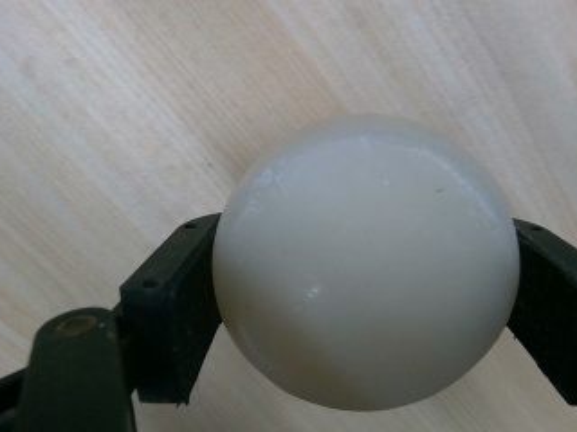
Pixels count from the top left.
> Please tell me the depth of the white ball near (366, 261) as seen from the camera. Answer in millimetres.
74 mm
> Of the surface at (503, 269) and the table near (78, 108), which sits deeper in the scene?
The table near (78, 108)
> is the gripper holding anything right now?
yeah, it has a smooth, round whitish ball between its two dark fingers.
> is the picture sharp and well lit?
it's a bit soft and grainy, but the light is even enough to see everything clearly.
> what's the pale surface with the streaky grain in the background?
it looks like a light wood or wood-effect surface, like a tabletop or floor.
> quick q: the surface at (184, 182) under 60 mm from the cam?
Nope
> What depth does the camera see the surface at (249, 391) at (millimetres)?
153 mm
